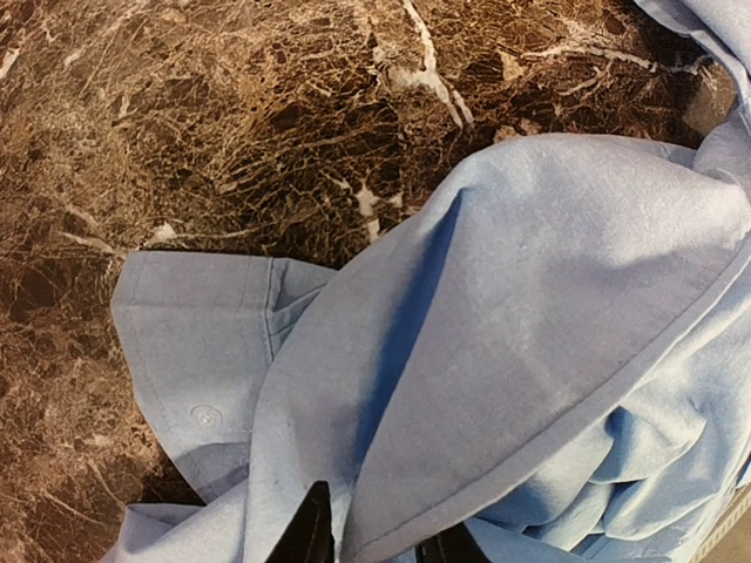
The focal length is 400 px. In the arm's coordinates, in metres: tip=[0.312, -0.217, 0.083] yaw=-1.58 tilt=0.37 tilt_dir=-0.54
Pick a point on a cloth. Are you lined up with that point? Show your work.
Cloth: pixel (522, 370)
Going straight down, the gripper lands at: (375, 496)
Gap right in the picture ≈ 0.028 m
Gap up in the picture ≈ 0.037 m
Picture right, in the arm's axes = (cos(yaw), sin(yaw)) = (cos(-1.58), sin(-1.58)) = (-0.009, -1.000)
Picture up, in the arm's axes = (-sin(yaw), cos(yaw)) = (1.000, -0.009)
Move = gap right · picture right + gap up · picture up = 0.028 · (-0.009, -1.000) + 0.037 · (1.000, -0.009) = (0.037, -0.028) m
Goal = tip + move = (0.312, -0.217) + (0.037, -0.028) = (0.349, -0.245) m
Distance to move = √(0.037² + (-0.028)²) = 0.046 m
Lined up (within 0.02 m)? 0.046 ≥ 0.02, so no
